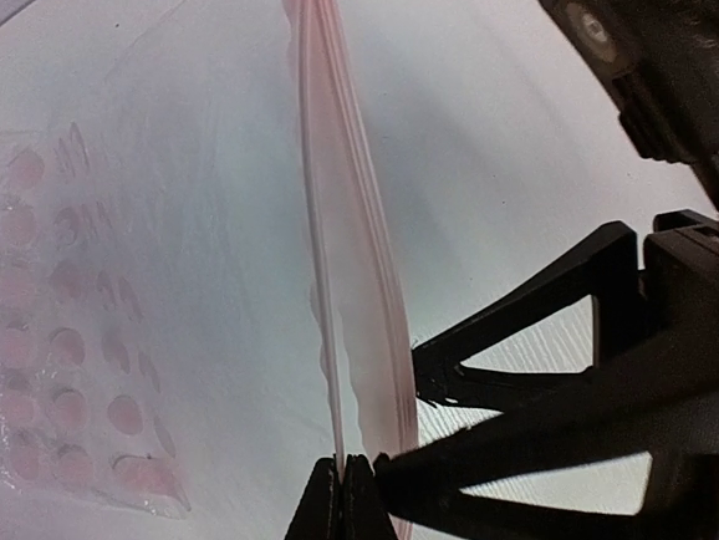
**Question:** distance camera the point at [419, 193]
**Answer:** 258 mm.

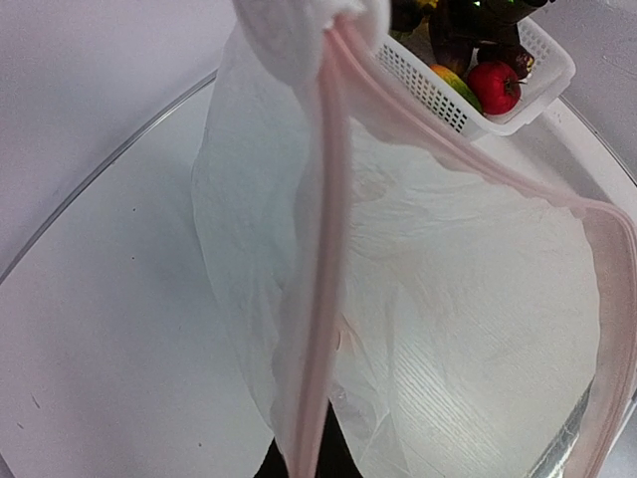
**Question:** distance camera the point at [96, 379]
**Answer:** 344 mm.

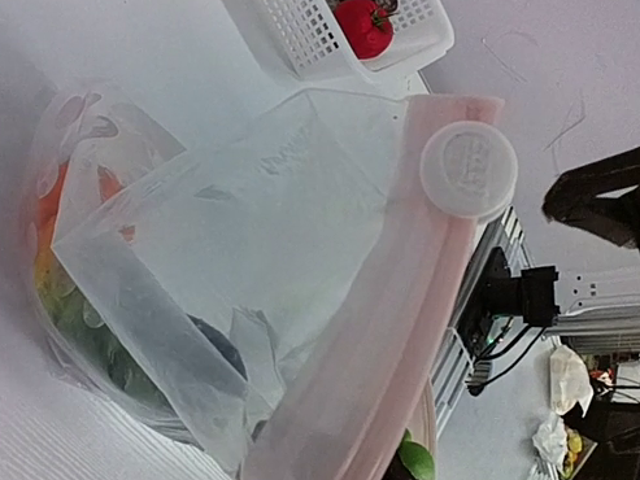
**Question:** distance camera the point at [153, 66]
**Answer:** 355 mm.

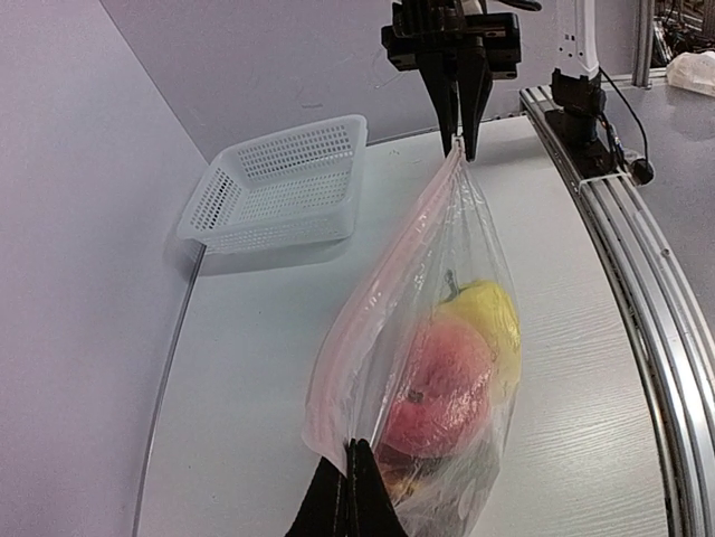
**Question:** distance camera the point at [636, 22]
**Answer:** 525 mm.

